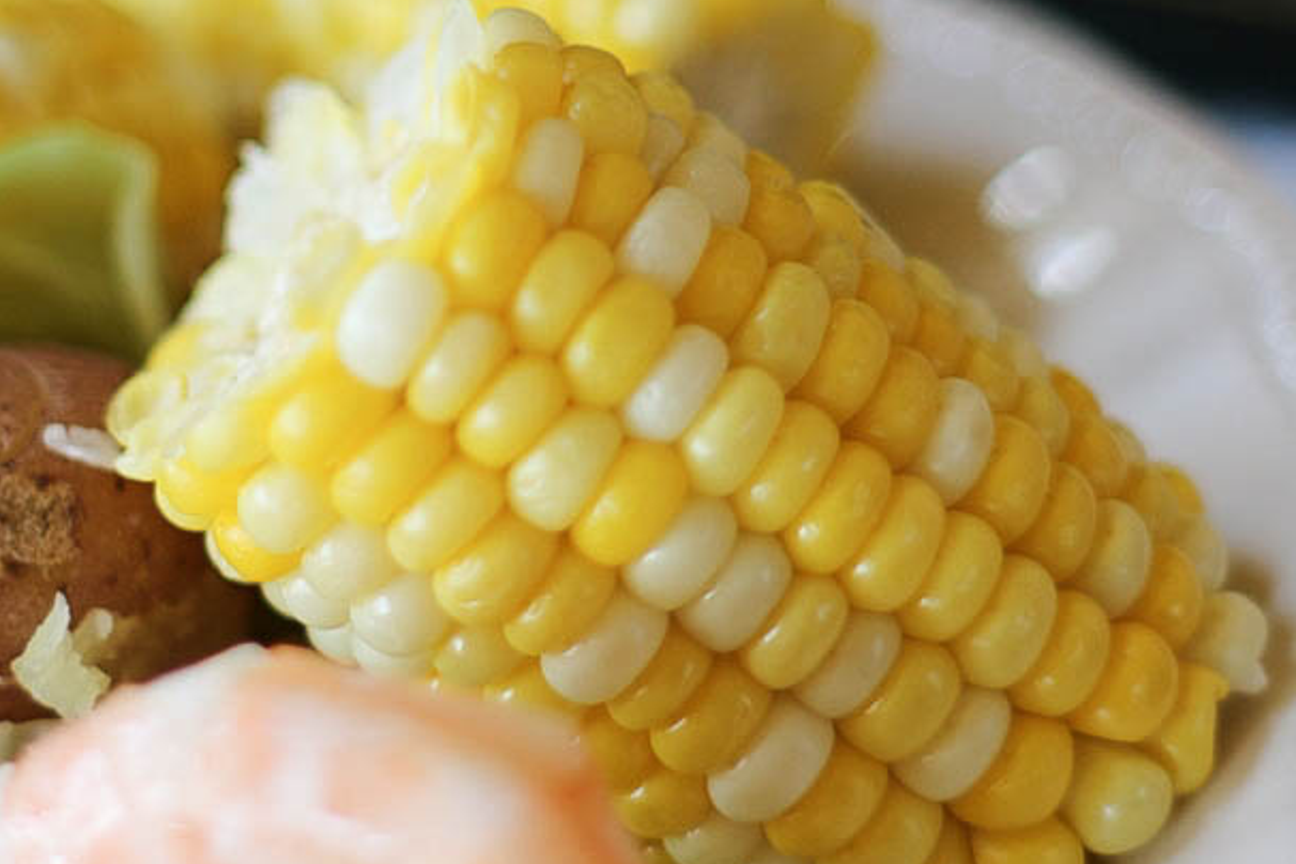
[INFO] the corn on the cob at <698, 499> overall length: 0.074 m.
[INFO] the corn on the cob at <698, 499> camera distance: 0.212 m.
